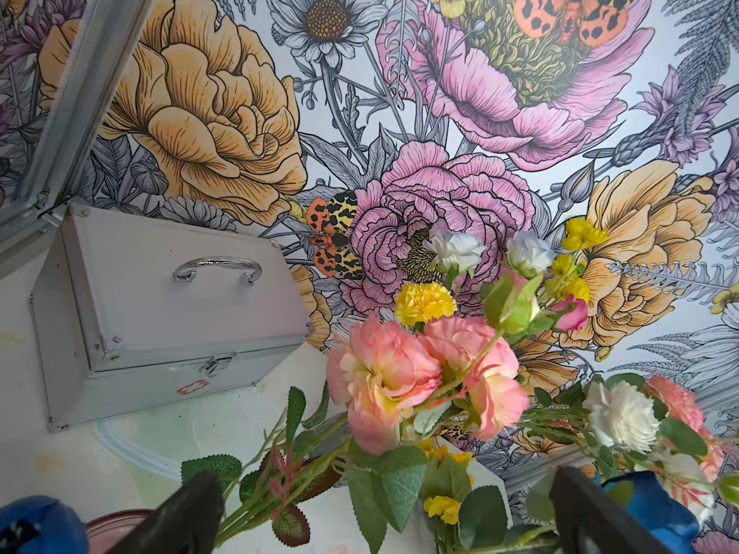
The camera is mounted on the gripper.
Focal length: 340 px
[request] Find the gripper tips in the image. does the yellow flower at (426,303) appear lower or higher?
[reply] In the image, the yellow flower at (426,303) appears higher than the gripper tips.
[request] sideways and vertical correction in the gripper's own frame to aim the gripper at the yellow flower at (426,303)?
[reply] Move 4.0 cm to the right and 9.4 cm down.
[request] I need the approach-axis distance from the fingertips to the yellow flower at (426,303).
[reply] 28.2 cm forward.
